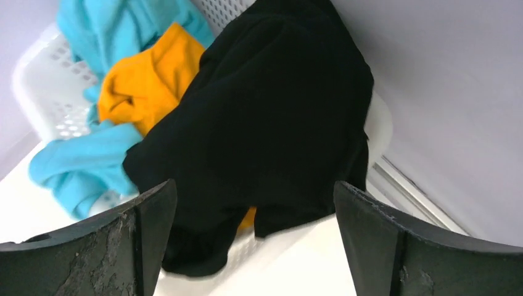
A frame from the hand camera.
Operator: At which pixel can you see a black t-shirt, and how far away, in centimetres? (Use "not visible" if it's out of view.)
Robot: (271, 111), 18.2 centimeters
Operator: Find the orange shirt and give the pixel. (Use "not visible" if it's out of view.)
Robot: (148, 92)
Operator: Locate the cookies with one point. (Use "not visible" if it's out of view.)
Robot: not visible
